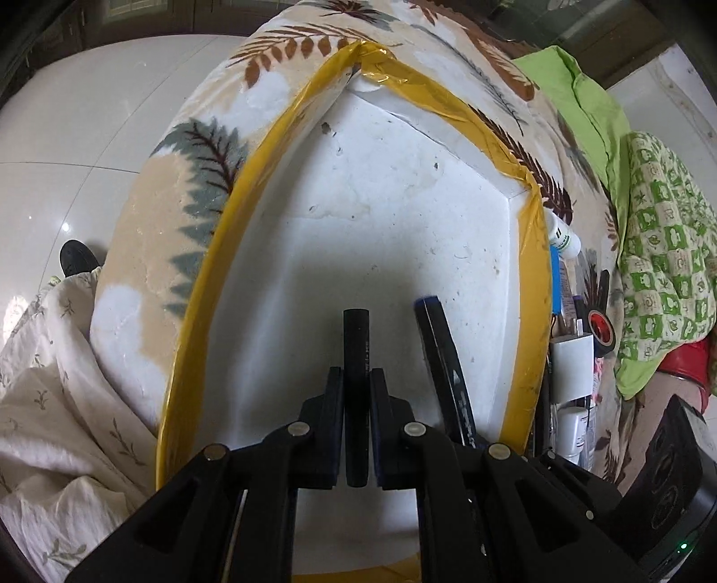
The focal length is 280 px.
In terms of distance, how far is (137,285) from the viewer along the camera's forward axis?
0.111m

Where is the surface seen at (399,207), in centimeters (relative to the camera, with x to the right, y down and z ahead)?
(2.6, -5.8, 16.0)

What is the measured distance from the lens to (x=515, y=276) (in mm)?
194

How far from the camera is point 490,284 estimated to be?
186 mm

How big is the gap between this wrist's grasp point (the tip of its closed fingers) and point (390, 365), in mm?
22

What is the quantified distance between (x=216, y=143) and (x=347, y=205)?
0.304ft

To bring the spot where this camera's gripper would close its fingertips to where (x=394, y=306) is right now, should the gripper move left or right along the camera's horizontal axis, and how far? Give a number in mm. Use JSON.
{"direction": "right", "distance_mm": 21}

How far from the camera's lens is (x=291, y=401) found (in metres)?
0.119

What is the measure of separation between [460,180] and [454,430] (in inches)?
6.98

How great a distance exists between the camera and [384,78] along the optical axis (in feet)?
0.471

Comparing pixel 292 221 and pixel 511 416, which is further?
pixel 511 416

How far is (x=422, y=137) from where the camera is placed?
0.179 meters

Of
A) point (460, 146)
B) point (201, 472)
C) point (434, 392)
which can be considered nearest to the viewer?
point (201, 472)

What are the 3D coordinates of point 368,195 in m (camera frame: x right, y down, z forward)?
(0.007, -0.062, 0.152)

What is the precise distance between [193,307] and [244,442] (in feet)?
0.236

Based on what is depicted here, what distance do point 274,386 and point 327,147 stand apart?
0.438ft

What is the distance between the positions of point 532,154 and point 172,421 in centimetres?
38.4

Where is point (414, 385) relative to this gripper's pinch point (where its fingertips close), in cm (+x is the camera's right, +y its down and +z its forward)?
(3.3, 1.1, 1.7)

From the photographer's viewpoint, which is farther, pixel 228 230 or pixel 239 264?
pixel 239 264

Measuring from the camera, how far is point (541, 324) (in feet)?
0.525

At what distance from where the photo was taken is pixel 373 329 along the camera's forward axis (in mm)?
142

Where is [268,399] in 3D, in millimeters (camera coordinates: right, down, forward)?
(-39, 44, 115)

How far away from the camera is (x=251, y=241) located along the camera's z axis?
11.9 cm

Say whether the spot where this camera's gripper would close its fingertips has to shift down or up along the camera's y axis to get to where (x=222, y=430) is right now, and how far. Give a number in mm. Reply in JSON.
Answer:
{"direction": "down", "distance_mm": 22}

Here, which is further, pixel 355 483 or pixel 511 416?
pixel 511 416

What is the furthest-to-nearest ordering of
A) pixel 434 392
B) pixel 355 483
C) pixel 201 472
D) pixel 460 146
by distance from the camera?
1. pixel 460 146
2. pixel 434 392
3. pixel 355 483
4. pixel 201 472

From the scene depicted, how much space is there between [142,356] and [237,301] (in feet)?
0.205
